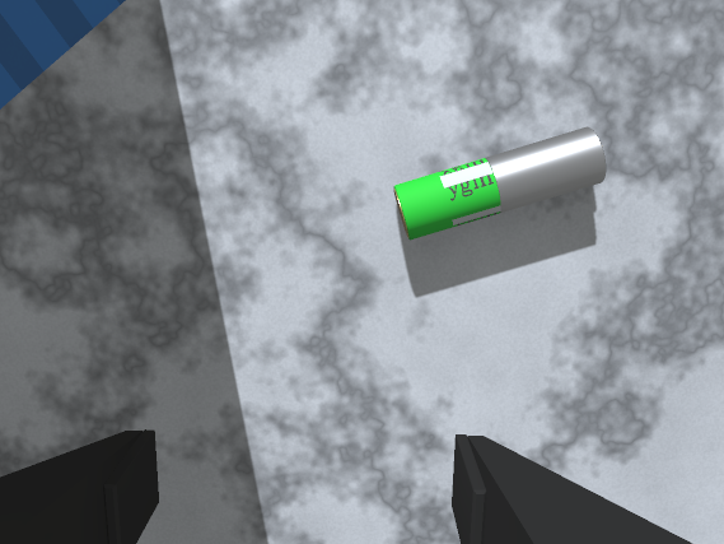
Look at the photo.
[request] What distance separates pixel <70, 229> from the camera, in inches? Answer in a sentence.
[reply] Pixel <70, 229> appears at a camera distance of 6.5in.
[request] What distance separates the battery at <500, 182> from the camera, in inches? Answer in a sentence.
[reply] The battery at <500, 182> appears at a camera distance of 5.9in.
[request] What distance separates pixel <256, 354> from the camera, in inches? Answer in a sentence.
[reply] Pixel <256, 354> appears at a camera distance of 6.8in.
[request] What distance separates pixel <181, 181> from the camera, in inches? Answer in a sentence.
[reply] Pixel <181, 181> appears at a camera distance of 6.5in.
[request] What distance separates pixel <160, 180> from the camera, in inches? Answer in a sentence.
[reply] Pixel <160, 180> appears at a camera distance of 6.4in.
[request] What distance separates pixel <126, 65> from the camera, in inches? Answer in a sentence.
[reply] Pixel <126, 65> appears at a camera distance of 6.2in.
